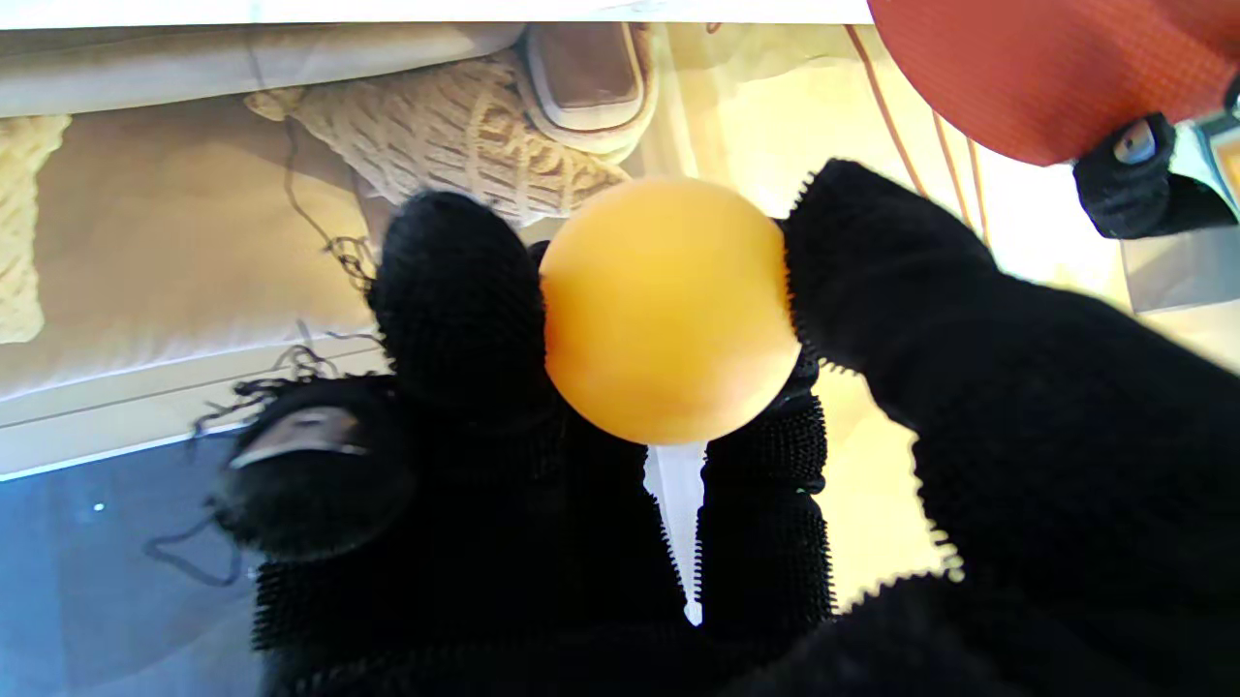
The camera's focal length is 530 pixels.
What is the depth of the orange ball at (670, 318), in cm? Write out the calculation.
Physical span ~ 4.8 cm
Edge pixels: (660, 179), (679, 443)
Apparent span = sqrt((679 - 660)**2 + (443 - 179)**2) = 265 px
Depth = focal length * physical span / apparent span = 530 * 4.8 / 265 = 9.6 cm
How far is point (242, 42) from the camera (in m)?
0.396
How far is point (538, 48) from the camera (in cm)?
48.4
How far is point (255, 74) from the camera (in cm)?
41.4
